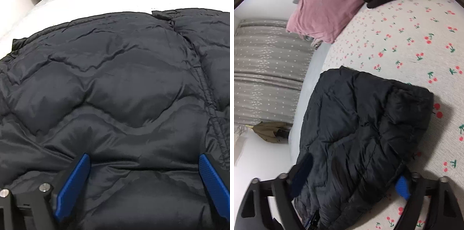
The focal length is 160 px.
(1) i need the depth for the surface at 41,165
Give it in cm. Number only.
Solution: 11.3
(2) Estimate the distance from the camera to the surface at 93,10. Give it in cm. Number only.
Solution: 42.9
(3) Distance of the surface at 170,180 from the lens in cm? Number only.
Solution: 9.7
